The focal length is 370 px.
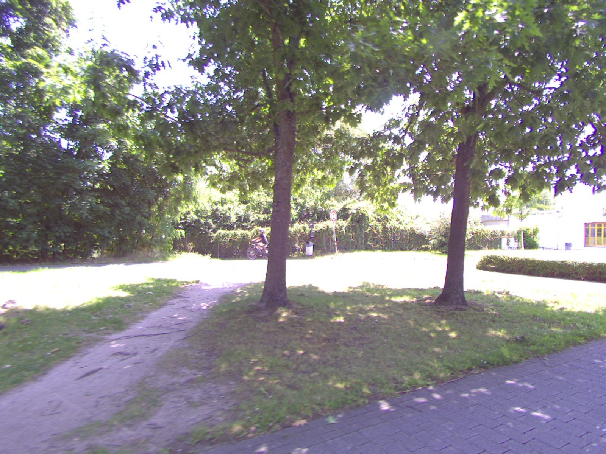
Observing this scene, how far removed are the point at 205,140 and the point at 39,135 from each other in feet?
31.7

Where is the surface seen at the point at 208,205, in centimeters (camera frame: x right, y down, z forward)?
(-612, -132, 2384)

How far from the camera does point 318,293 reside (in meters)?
8.36

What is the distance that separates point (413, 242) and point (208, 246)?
13760 millimetres

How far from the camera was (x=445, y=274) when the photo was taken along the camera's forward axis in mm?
7522

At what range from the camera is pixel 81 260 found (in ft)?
44.7

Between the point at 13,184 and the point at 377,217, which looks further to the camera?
the point at 377,217

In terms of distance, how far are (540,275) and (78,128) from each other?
16.7 metres

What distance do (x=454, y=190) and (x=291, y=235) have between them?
14.6 meters

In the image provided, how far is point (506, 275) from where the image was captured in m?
12.1

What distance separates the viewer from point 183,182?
56.6 ft

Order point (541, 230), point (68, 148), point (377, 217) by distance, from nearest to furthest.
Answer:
point (68, 148) → point (377, 217) → point (541, 230)

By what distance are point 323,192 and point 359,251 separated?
22.5 ft

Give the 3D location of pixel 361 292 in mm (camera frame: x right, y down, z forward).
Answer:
(1318, 1424, 8477)

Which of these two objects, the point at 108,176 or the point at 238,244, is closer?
the point at 108,176

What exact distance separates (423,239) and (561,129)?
2208cm

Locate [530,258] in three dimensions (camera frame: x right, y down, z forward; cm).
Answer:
(804, 108, 1337)

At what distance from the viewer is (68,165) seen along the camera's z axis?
12671 mm

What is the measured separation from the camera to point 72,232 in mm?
14110

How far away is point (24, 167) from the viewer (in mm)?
12750

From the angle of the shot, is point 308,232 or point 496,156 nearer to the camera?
point 496,156

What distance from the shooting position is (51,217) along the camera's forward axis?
13.3 meters

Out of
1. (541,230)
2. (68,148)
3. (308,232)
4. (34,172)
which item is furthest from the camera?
(541,230)
